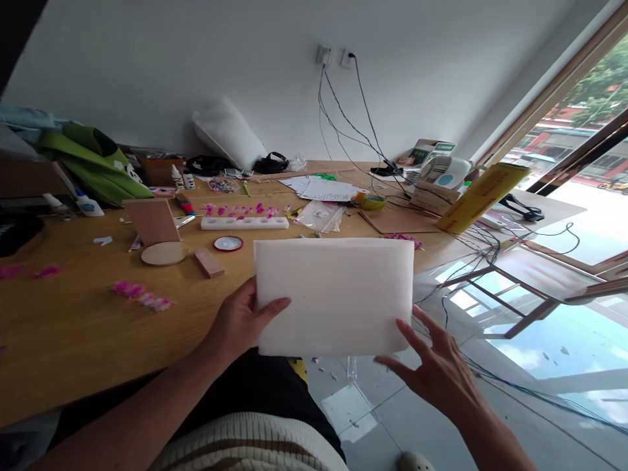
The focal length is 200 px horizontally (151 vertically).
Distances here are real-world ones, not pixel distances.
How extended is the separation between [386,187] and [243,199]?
0.838 m

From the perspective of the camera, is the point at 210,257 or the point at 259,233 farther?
the point at 259,233

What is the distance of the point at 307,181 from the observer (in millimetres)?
1090

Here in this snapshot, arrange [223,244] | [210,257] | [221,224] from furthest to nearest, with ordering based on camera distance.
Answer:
1. [221,224]
2. [223,244]
3. [210,257]

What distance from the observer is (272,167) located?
1.108 m

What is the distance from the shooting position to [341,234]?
26.44 inches

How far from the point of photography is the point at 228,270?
1.427 feet

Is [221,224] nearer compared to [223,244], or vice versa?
[223,244]

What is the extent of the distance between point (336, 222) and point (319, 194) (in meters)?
0.271

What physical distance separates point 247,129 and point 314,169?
46.8cm

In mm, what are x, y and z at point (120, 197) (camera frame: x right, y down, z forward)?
(-559, -146, 542)

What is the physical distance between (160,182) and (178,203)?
163 millimetres

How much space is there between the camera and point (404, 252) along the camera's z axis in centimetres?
28.9

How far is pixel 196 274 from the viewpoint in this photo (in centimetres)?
42.0

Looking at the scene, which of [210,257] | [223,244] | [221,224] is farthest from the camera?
[221,224]

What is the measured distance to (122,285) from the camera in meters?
0.350

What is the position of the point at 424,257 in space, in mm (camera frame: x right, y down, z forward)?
(339, 89, 668)

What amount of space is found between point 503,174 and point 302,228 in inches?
25.08

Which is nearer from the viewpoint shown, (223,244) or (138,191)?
(223,244)

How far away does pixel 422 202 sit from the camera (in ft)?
3.170

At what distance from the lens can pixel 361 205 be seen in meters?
0.893

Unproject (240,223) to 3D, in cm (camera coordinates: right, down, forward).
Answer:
(-21.9, -4.9, 59.2)

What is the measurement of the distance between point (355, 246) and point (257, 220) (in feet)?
1.392
